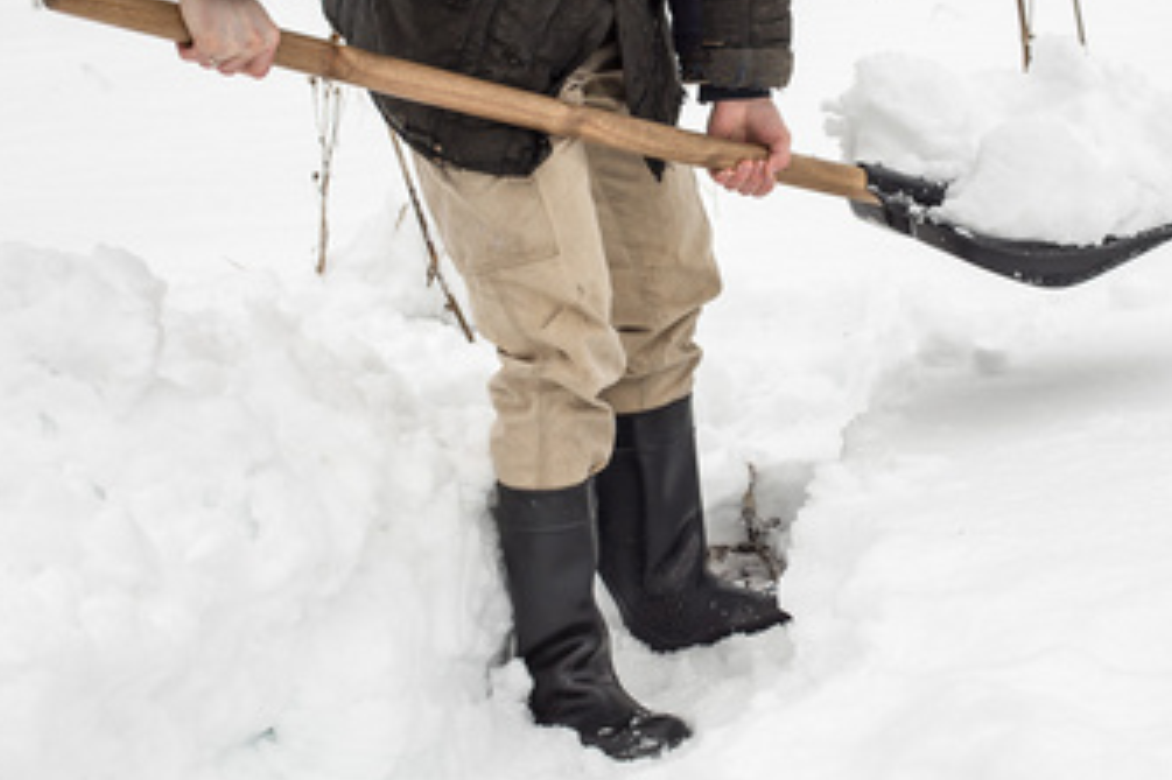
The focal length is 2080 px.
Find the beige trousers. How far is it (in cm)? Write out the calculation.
Pixel: (579, 292)
Opposite edges: (572, 484), (589, 61)
Size in pixels = sqrt((589 - 572)**2 + (484 - 61)**2) = 423 px
True size ~ 50.5 cm
Distance = focal length * true size / size in pixels = 2080 * 50.5 / 423 = 248.3 cm
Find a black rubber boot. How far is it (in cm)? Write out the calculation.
Pixel: (572, 624)
Opposite edges: (523, 491), (617, 757)
Size in pixels = sqrt((617 - 523)**2 + (757 - 491)**2) = 282 px
True size ~ 34.2 cm
Distance = focal length * true size / size in pixels = 2080 * 34.2 / 282 = 252.3 cm
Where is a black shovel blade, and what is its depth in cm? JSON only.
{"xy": [1002, 253], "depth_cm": 283.1}
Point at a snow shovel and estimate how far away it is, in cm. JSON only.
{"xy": [652, 141], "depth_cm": 247.0}
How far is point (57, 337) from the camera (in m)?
2.288
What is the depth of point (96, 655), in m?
2.088
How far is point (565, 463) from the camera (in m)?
2.502
